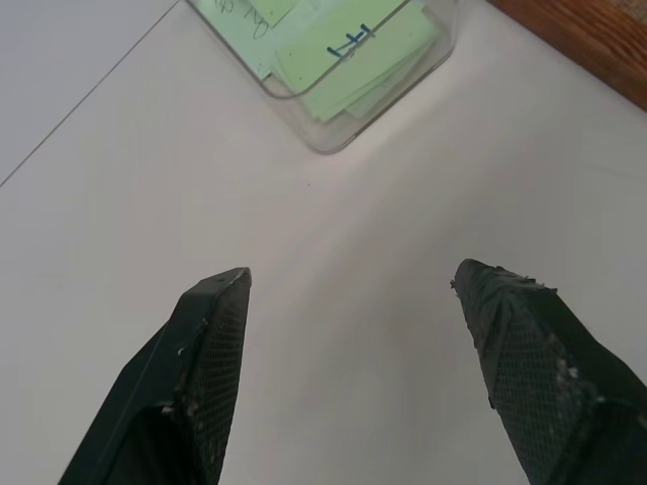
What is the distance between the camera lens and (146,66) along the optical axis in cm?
26.3

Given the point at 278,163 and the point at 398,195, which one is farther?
the point at 278,163

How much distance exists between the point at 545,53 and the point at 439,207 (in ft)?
0.29

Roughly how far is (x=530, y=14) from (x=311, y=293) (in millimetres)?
166

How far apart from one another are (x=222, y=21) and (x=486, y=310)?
0.23 m

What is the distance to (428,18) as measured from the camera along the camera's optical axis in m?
0.20

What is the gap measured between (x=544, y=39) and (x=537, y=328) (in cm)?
17.4

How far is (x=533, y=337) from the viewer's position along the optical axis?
67 millimetres

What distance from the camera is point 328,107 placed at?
19.7cm

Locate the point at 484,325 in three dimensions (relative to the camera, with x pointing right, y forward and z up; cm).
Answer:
(3.5, 8.6, -1.8)

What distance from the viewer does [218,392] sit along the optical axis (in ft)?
0.23

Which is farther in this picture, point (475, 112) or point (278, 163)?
point (278, 163)

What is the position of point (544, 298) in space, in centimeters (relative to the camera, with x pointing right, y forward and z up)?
(4.0, 7.2, -1.0)

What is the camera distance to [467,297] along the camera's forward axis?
0.314 ft

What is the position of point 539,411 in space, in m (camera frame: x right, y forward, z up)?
(0.037, 0.067, -0.028)

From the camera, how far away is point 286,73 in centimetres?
21.4

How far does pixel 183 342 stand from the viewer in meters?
0.07

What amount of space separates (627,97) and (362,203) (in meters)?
0.12

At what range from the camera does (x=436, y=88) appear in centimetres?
19.7

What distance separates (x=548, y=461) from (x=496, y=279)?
0.03 m

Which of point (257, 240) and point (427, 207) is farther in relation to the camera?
point (257, 240)
